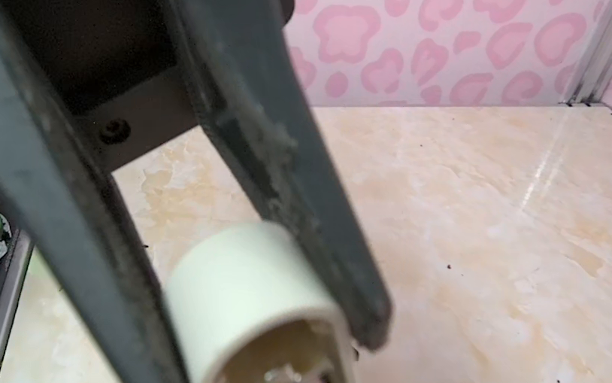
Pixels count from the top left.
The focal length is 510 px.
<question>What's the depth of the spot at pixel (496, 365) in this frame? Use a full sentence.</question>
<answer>In camera coordinates, the spot at pixel (496, 365) has a depth of 37.6 centimeters.</answer>
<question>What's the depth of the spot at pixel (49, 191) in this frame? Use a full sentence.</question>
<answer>In camera coordinates, the spot at pixel (49, 191) has a depth of 5.7 centimeters.</answer>
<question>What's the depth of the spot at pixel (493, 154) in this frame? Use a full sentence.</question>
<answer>In camera coordinates, the spot at pixel (493, 154) has a depth of 60.5 centimeters.</answer>
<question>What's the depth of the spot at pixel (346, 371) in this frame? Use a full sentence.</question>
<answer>In camera coordinates, the spot at pixel (346, 371) has a depth of 7.3 centimeters.</answer>
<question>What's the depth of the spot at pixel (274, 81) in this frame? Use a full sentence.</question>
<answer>In camera coordinates, the spot at pixel (274, 81) has a depth of 6.5 centimeters.</answer>
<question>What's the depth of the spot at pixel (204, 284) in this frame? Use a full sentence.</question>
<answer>In camera coordinates, the spot at pixel (204, 284) has a depth of 6.2 centimeters.</answer>
